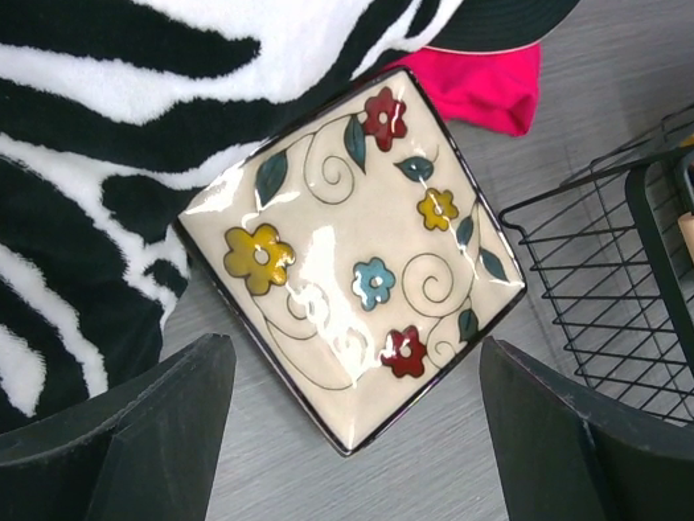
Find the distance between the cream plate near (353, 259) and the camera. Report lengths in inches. Measured from the camera, the cream plate near (353, 259) is 14.7 inches away.
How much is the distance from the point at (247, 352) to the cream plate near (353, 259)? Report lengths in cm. The segment joining the point at (247, 352) and the cream plate near (353, 259) has a length of 9.9 centimeters.
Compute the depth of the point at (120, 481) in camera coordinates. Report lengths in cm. The range from the camera to the point at (120, 481) is 7.9 centimeters.
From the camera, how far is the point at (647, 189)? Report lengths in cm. In camera coordinates, the point at (647, 189) has a depth of 31.8 centimeters.
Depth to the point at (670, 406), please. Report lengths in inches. Along the camera's viewing axis, the point at (670, 406) is 20.8 inches out.
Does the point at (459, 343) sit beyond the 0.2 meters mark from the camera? yep
